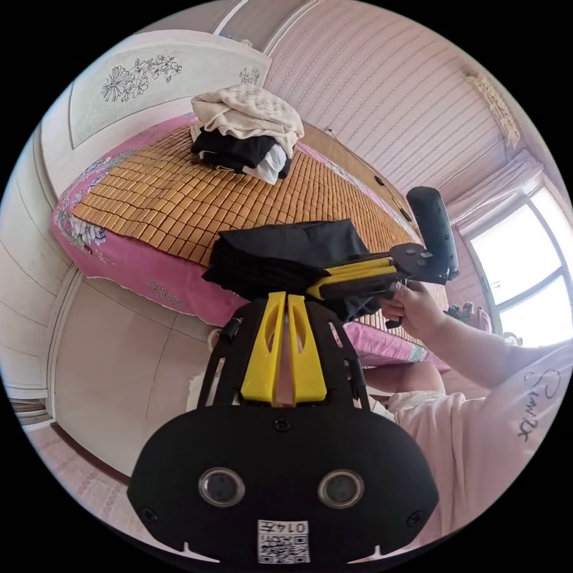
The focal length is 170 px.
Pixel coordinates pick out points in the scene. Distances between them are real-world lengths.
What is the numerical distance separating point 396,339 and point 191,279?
0.57 meters

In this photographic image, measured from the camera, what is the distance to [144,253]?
0.23m

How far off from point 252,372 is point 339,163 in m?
1.19

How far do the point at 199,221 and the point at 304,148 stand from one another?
2.533 ft

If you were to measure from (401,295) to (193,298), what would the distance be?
345 mm

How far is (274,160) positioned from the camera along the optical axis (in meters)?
0.33

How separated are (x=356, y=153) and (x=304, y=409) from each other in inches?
78.63

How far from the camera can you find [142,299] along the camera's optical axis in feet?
1.79

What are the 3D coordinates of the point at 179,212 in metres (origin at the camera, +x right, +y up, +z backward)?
(-0.222, 0.162, -0.277)

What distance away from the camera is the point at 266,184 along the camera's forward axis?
428mm

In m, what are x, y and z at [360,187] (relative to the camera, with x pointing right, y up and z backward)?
(0.413, 0.605, -0.811)

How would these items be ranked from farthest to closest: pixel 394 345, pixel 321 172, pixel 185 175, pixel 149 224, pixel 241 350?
pixel 321 172 → pixel 394 345 → pixel 185 175 → pixel 149 224 → pixel 241 350

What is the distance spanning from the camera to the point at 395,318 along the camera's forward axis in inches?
8.34

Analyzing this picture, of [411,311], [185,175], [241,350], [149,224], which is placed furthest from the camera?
[185,175]

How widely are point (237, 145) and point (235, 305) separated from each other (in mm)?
350

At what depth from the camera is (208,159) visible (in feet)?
1.07

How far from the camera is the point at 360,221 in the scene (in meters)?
0.62

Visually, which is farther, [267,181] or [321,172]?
[321,172]

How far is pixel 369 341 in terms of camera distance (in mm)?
415

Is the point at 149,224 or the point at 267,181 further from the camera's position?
the point at 267,181

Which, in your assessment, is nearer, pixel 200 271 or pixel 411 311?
pixel 411 311

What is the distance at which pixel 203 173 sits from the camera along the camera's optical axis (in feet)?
1.10

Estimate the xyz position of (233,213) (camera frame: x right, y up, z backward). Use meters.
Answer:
(-0.121, 0.172, -0.332)
